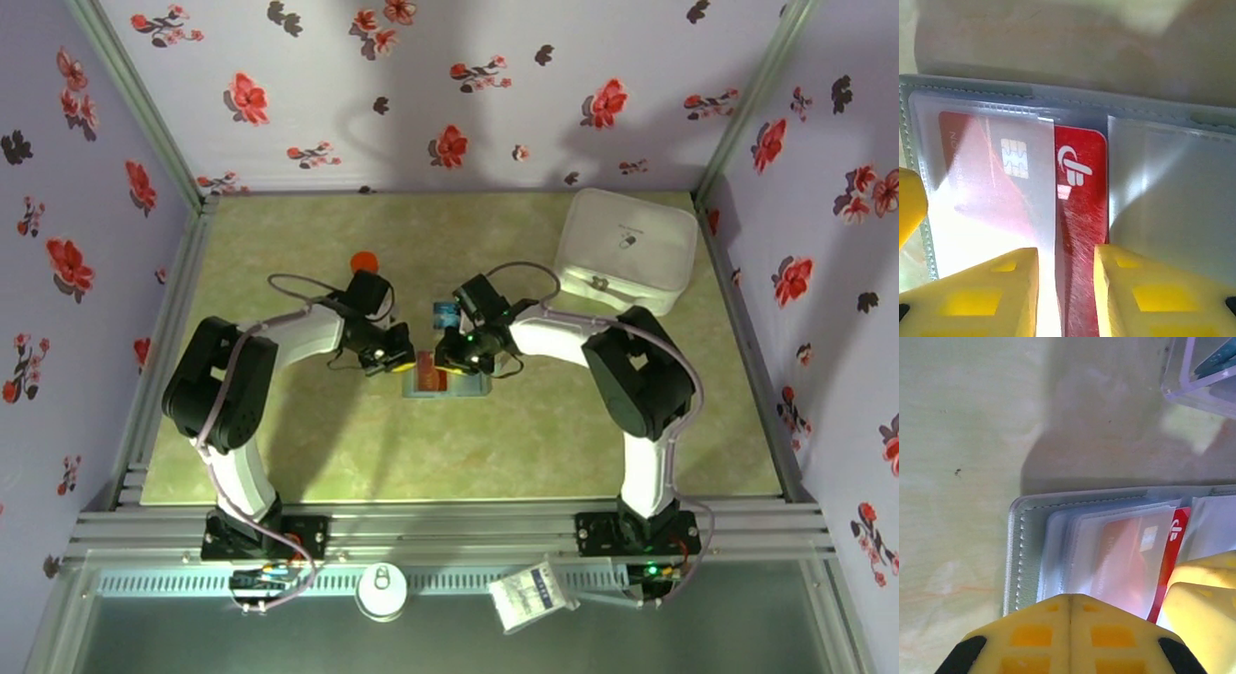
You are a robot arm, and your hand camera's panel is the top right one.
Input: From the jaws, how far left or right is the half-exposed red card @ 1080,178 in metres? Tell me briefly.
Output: About 0.004 meters to the right, I think.
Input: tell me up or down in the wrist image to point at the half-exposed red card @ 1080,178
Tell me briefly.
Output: Looks like up.
